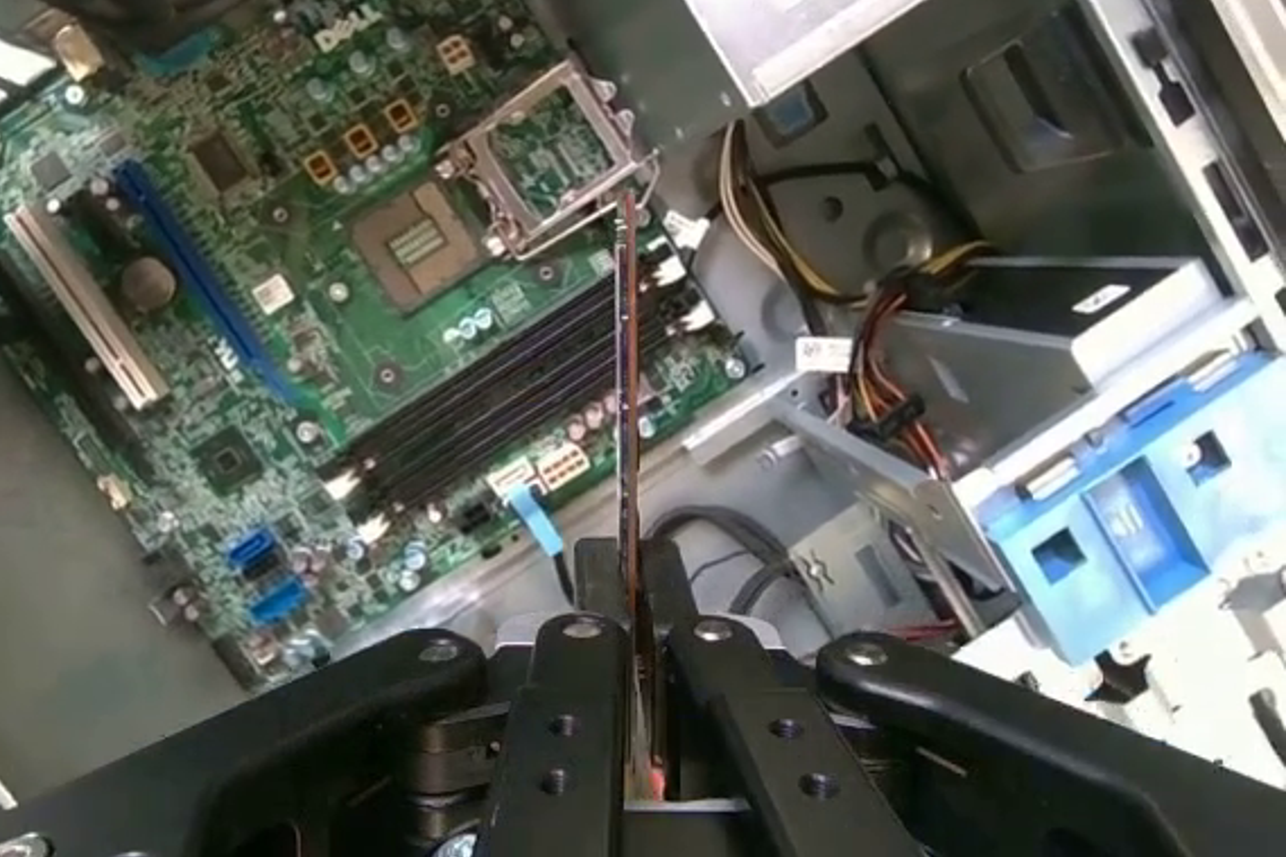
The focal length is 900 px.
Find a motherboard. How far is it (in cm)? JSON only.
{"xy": [288, 258], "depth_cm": 34.9}
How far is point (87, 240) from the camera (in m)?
0.342
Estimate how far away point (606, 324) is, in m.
0.354
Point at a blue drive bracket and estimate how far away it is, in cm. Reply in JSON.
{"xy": [1178, 485], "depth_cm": 21.6}
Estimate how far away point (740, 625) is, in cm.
12.4
